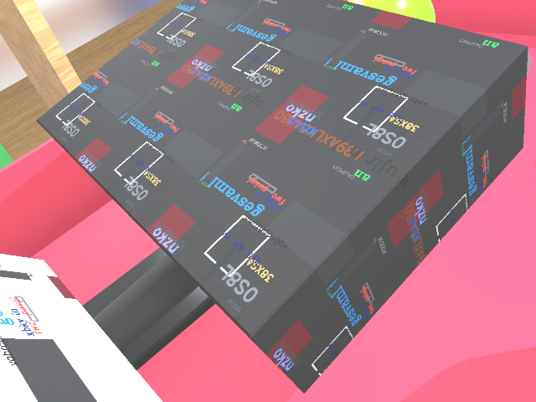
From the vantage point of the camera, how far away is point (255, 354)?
26.8 cm

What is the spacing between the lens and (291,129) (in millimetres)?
217

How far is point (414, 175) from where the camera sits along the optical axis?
18.7 cm

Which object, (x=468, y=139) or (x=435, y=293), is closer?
(x=468, y=139)

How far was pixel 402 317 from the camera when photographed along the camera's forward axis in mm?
259

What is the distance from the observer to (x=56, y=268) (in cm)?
38.1

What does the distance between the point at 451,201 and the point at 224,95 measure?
0.119 metres

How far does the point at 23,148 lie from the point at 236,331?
318.8cm

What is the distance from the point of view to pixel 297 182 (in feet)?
0.648

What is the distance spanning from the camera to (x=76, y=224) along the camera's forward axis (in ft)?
1.376

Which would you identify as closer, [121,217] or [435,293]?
[435,293]

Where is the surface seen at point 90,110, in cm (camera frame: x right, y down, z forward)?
(-10.2, -5.2, 28.7)

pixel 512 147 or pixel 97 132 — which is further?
pixel 97 132

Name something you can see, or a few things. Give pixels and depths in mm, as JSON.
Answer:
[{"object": "box", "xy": [297, 154], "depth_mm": 207}]

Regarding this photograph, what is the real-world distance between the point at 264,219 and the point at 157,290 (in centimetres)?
9.8

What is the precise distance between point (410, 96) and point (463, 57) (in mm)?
28

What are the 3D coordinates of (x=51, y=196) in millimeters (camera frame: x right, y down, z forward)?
(-173, -4, 398)

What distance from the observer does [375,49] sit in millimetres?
229
